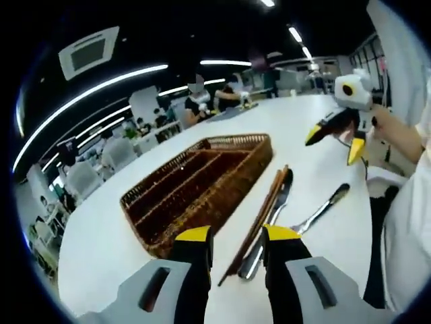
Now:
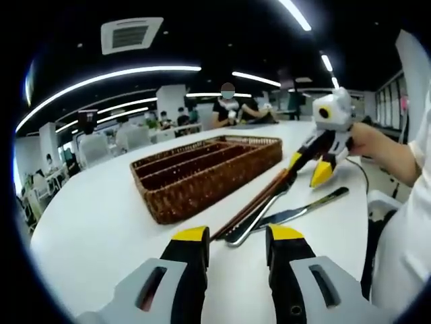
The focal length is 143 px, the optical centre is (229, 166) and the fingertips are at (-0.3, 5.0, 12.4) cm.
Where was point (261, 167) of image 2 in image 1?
[254, 175]
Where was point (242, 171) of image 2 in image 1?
[236, 188]
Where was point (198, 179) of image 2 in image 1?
[193, 218]
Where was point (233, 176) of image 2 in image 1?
[227, 197]
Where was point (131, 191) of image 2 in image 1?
[129, 231]
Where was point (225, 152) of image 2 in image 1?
[212, 165]
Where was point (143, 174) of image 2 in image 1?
[136, 217]
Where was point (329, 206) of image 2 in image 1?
[334, 211]
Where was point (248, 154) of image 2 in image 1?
[238, 169]
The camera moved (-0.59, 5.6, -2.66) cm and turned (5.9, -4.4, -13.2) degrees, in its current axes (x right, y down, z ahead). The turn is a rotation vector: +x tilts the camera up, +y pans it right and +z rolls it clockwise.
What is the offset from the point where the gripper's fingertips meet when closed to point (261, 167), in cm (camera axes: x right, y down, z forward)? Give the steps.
Same point in image 1: (254, 175)
Lens distortion: small
Without the rotation = (254, 175) rotated by (-5.9, 4.4, 13.2) degrees = (261, 197)
Shift in y = 197 − 167 = 30 px
Pixels from centre = 197 − 166 = 31 px
Depth = (focal length × move down − pixels from centre × move ahead) / shift = (143 × 5.6 − 31 × (-2.66)) / 30 = (800.8 − (-82.46)) / 30 = 883.26 / 30 = 29.4 cm
Right of the camera = (x − centre x) × depth / focal length = (261 − 229) × 29.4 / 143 = 6.6 cm
Down from the camera = (y − centre y) × depth / focal length = (167 − 166) × 29.4 / 143 = 0.2 cm
From the fingertips = (right, down, depth) − fingertips = (6.6, 0.2, 29.4) − (-0.3, 5.0, 12.4) = (6.9, -4.8, 17.0) cm
Is that point where the fingertips would close? no
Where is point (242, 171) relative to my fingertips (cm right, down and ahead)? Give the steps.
Same point in image 1: (236, 188)
Lens distortion: small
Without the rotation = (236, 188) rotated by (-5.9, 4.4, 13.2) degrees = (240, 206)
Shift in y = 206 − 171 = 35 px
Pixels from centre = 206 − 166 = 40 px
Depth = (focal length × move down − pixels from centre × move ahead) / shift = (143 × 5.6 − 40 × (-2.66)) / 35 = (800.8 − (-106.4)) / 35 = 907.2 / 35 = 25.9 cm
Right of the camera = (x − centre x) × depth / focal length = (242 − 229) × 25.9 / 143 = 2.4 cm
Down from the camera = (y − centre y) × depth / focal length = (171 − 166) × 25.9 / 143 = 0.9 cm
From the fingertips = (right, down, depth) − fingertips = (2.4, 0.9, 25.9) − (-0.3, 5.0, 12.4) = (2.7, -4.1, 13.5) cm
Is that point where the fingertips would close? no
